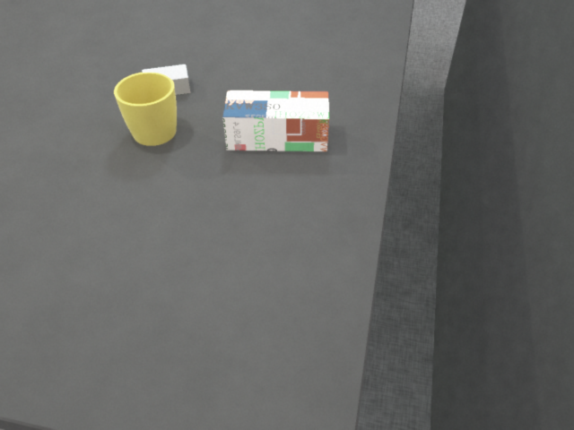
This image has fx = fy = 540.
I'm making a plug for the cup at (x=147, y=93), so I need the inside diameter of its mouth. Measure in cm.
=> 7
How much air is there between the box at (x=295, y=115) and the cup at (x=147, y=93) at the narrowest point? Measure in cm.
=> 6
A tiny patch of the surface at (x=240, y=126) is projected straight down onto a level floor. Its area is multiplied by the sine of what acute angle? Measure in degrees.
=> 0
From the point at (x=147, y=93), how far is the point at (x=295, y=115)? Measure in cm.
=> 20
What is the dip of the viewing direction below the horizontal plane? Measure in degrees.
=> 47
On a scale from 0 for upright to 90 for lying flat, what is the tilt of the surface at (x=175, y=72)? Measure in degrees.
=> 90
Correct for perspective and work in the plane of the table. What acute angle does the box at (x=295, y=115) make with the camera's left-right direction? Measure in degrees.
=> 2
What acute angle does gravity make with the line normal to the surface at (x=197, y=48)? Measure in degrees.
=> 0
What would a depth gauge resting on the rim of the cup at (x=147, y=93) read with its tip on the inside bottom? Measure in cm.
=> 6
